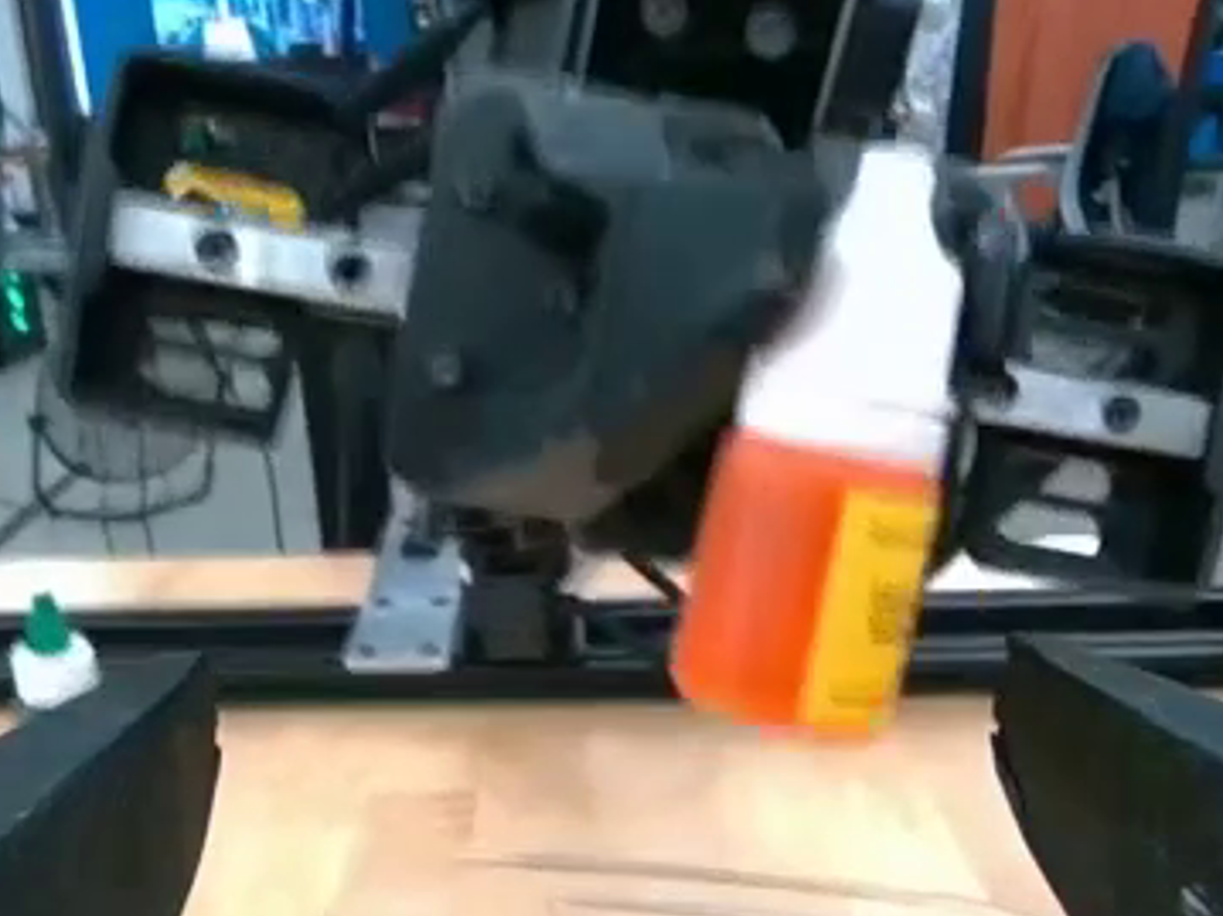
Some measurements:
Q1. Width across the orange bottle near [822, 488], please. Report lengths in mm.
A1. 16 mm

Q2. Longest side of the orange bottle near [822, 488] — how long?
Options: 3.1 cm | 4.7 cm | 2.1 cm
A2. 4.7 cm

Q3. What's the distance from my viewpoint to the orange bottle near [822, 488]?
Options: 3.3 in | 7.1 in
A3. 3.3 in

